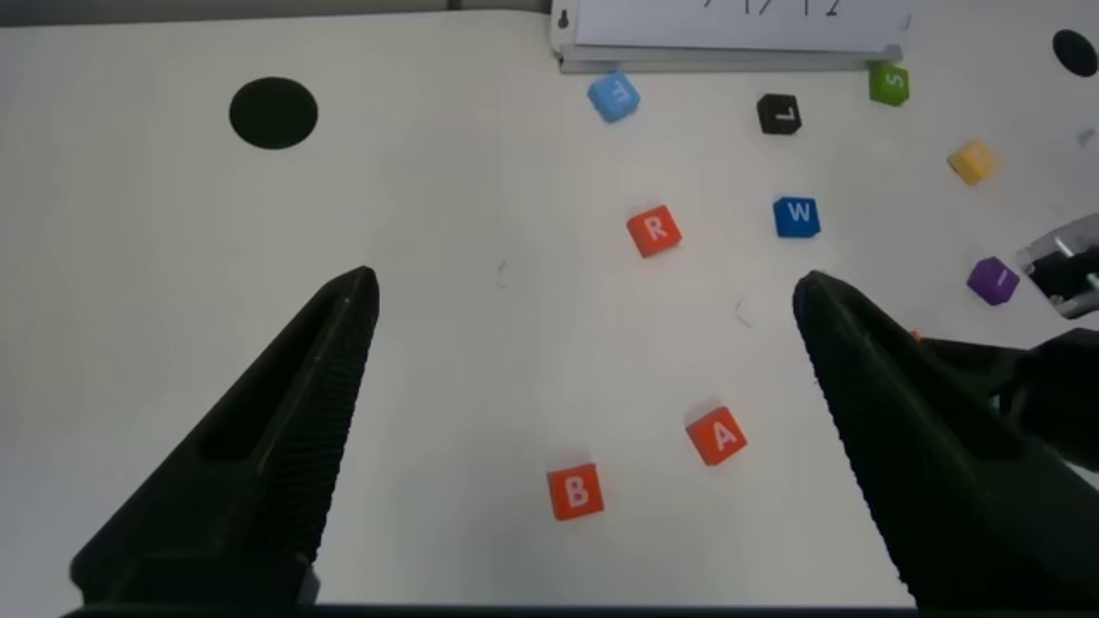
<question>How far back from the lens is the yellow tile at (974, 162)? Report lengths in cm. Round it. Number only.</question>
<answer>50</answer>
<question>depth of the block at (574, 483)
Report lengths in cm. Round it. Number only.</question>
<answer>35</answer>
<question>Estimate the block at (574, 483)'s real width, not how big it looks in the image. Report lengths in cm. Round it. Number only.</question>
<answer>3</answer>
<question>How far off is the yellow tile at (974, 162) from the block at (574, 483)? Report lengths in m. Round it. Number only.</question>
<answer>0.47</answer>
